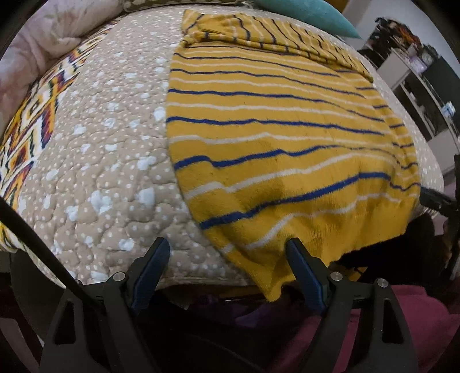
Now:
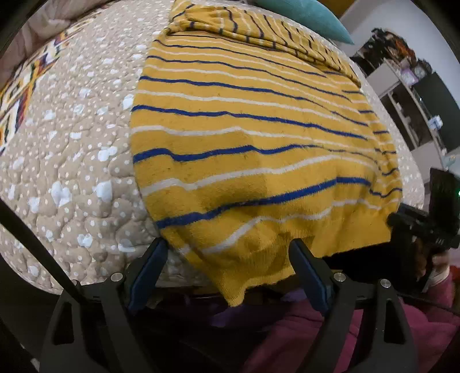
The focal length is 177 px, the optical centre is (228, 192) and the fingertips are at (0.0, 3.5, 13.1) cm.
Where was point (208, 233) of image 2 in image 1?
[249, 231]
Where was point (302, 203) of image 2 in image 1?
[330, 199]
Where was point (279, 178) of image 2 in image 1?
[308, 177]
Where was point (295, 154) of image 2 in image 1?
[320, 154]
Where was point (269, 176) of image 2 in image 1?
[299, 176]
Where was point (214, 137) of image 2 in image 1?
[246, 144]
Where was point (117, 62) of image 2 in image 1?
[140, 76]
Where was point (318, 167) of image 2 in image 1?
[341, 165]
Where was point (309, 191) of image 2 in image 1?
[336, 187]
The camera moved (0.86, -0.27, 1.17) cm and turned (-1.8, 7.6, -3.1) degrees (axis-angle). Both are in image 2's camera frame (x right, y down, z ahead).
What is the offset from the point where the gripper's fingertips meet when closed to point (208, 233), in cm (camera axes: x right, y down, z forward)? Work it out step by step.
Same point in image 1: (249, 231)
Lens distortion: small
With the camera's turn undone = (249, 231) rotated by (1.8, -7.6, 3.1) degrees = (223, 225)
Disparity in x = 223 - 208 = 15 px
Pixels from centre = 223 - 228 = -5 px
Depth = (focal length · move right - pixels from centre · move ahead) / disparity = (177 · 0.86 - (-5) · 1.17) / 15 = (152.22 - (-5.85)) / 15 = 158.07 / 15 = 10.5 cm
Right of the camera = (x - centre x) · depth / focal length = (208 - 228) · 10.5 / 177 = -1.2 cm
Down from the camera = (y - centre y) · depth / focal length = (233 - 192) · 10.5 / 177 = 2.4 cm
From the fingertips = (right, down, depth) - fingertips = (-1.2, 2.4, 10.5) - (0.0, 3.5, 13.1) = (-1.2, -1.1, -2.6) cm
Between the fingers? maybe
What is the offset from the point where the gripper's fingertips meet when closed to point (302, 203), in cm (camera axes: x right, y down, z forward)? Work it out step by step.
Same point in image 1: (330, 199)
Lens distortion: too large to triangulate
Depth ≈ 11.1 cm
Right of the camera ≈ 4.9 cm
Down from the camera ≈ 0.7 cm
From the fingertips = (right, down, depth) - fingertips = (4.9, 0.7, 11.1) - (0.0, 3.5, 13.1) = (4.9, -2.8, -2.0) cm
Between the fingers? no
